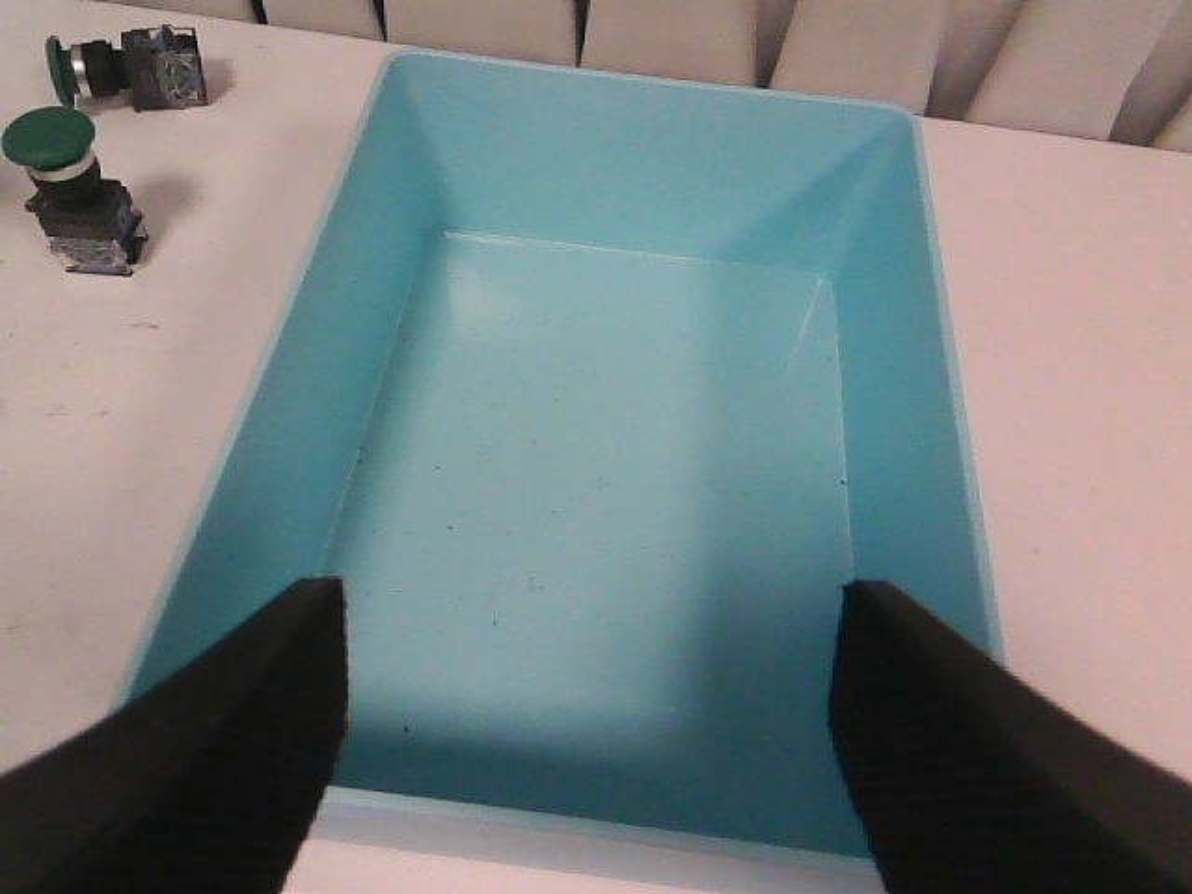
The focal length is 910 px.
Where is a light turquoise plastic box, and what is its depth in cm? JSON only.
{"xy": [606, 395], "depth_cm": 42.5}
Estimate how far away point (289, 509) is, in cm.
33.2
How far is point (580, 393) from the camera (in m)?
0.425
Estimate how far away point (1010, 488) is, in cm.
41.4
